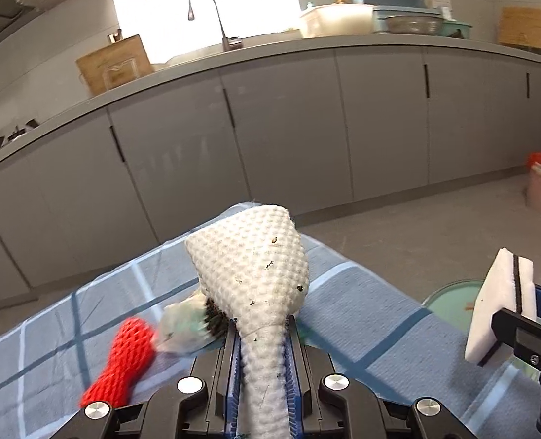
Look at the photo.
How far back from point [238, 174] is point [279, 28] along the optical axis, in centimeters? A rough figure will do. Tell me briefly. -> Looks like 24 cm.
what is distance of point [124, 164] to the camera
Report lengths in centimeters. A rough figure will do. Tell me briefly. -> 105 cm or so.
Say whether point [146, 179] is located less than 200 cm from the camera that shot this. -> yes
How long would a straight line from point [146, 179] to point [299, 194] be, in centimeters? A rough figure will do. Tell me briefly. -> Approximately 60 cm.
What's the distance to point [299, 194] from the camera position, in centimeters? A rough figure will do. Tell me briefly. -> It's 124 cm away.
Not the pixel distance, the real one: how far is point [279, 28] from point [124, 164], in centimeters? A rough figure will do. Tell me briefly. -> Straight line: 107 cm.
